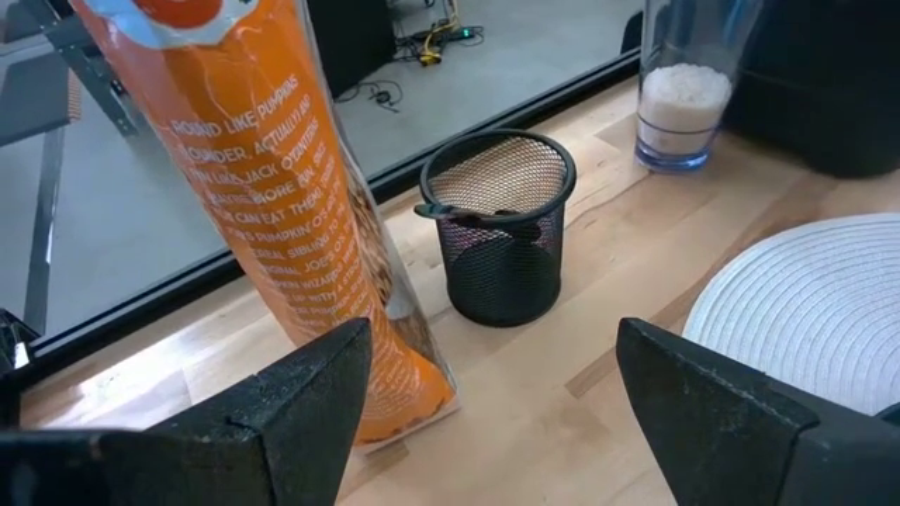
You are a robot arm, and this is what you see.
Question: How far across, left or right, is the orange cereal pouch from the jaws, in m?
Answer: Left by 0.054 meters.

